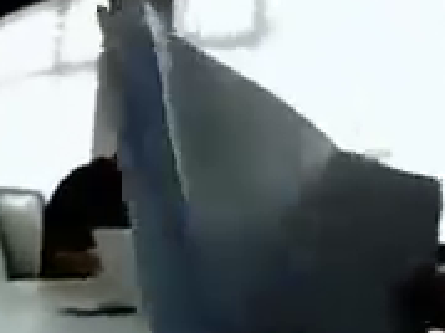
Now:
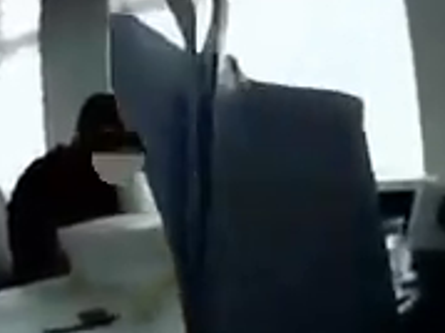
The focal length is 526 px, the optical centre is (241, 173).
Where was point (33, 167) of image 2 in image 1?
[75, 173]
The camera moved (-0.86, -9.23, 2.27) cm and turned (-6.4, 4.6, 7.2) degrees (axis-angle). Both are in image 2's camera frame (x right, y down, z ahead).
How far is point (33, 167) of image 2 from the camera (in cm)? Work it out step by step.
In image 1: (75, 173)
Lens distortion: too large to triangulate
Estimated depth: about 149.0 cm
